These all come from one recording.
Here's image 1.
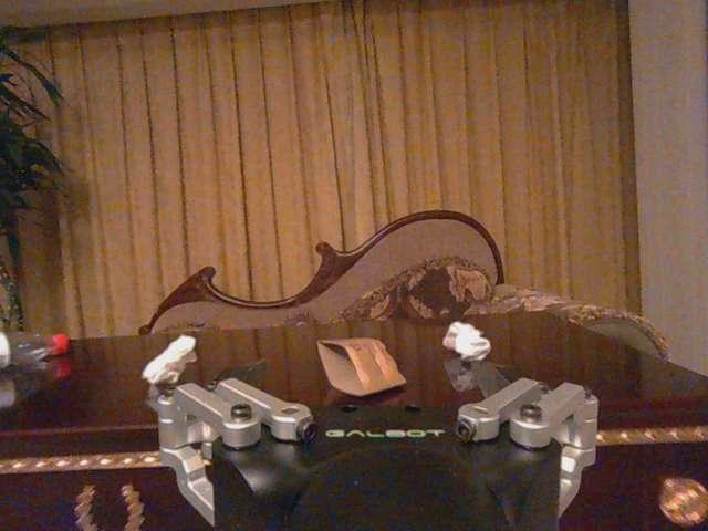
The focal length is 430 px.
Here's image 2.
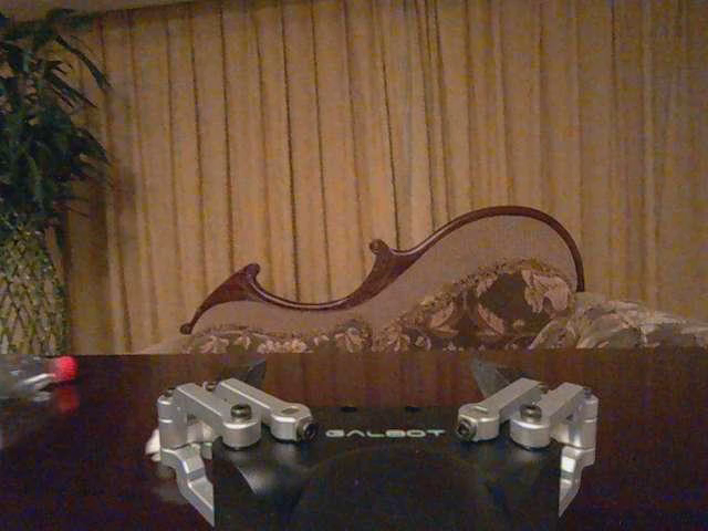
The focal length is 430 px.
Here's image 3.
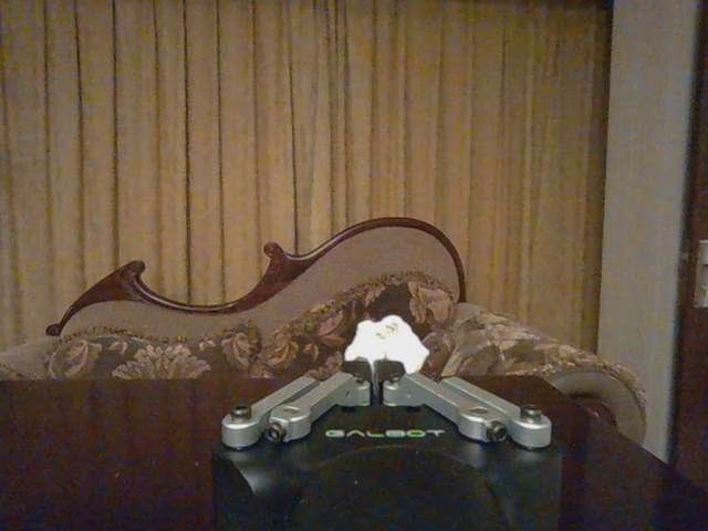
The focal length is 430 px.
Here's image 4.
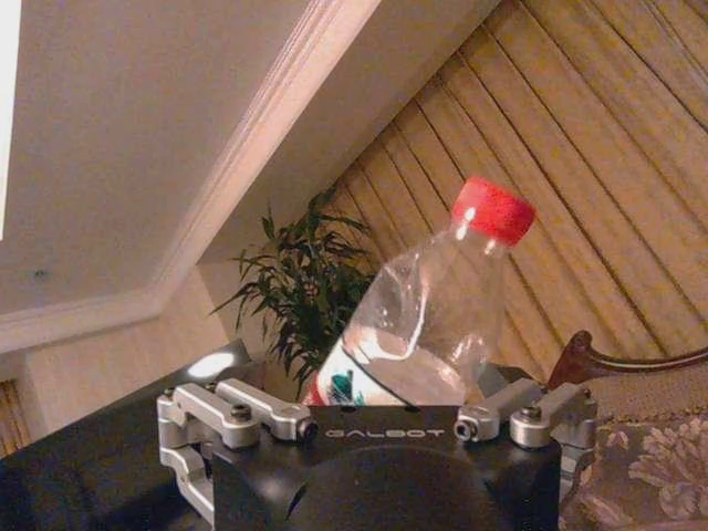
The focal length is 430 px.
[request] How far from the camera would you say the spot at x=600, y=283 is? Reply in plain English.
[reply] The camera is 195 centimeters from the spot at x=600, y=283.
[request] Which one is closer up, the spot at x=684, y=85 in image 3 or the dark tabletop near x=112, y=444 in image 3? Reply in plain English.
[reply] Going with the dark tabletop near x=112, y=444 in image 3.
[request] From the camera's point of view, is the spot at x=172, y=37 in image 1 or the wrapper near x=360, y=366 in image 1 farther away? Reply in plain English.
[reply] Looks like the spot at x=172, y=37 in image 1.
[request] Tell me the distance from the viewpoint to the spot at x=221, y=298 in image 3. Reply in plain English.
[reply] It's roughly 232 centimeters from the lens.
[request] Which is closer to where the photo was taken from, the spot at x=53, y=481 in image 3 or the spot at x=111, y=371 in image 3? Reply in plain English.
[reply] That's the spot at x=53, y=481 in image 3.
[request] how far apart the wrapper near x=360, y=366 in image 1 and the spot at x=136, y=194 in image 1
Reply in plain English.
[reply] It comes to 253 centimeters.
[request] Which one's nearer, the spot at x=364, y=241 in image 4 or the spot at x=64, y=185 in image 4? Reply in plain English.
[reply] Should be the spot at x=64, y=185 in image 4.
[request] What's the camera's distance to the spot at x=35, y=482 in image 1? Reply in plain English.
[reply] The depth is 42 centimeters.
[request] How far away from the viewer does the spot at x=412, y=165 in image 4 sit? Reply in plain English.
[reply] Roughly 253 centimeters from the viewpoint.
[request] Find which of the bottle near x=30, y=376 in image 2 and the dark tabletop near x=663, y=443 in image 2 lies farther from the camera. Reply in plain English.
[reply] The bottle is deeper.
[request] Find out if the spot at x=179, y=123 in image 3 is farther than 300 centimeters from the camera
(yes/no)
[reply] No
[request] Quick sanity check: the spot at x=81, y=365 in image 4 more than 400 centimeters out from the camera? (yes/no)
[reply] No
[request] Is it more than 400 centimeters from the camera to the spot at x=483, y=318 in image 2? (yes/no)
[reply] No
